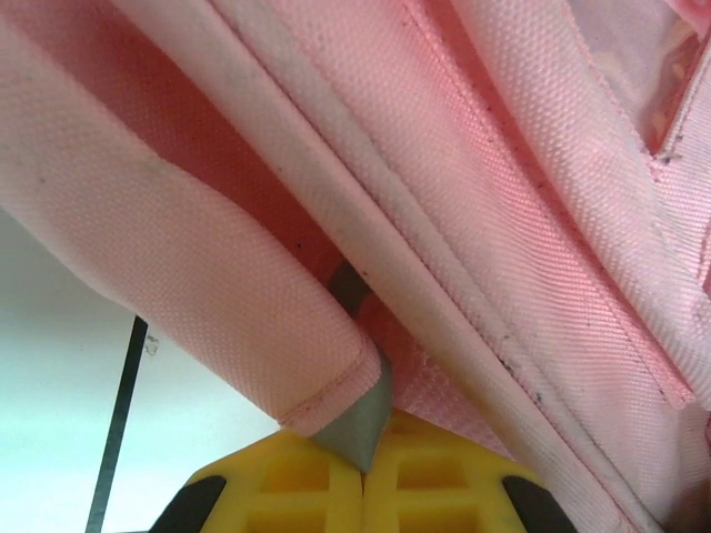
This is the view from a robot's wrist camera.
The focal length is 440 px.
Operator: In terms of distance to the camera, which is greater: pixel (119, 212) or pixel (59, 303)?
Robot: pixel (59, 303)
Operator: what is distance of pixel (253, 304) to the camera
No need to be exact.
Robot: 69 millimeters
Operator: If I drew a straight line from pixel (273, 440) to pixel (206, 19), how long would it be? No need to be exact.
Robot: 68 millimeters
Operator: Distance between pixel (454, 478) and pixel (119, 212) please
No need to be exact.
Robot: 66 millimeters
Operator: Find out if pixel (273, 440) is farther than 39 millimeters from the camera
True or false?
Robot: true
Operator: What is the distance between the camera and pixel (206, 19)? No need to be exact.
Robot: 65 millimeters
